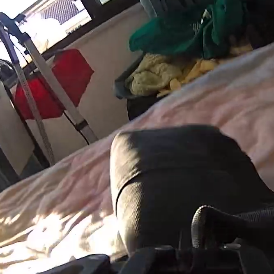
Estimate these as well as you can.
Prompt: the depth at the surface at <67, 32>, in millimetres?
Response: Around 1825 mm

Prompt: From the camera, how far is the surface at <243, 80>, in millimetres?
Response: Around 519 mm

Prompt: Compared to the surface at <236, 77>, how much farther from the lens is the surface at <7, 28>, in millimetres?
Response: Around 443 mm

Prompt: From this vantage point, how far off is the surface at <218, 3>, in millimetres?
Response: Around 1236 mm

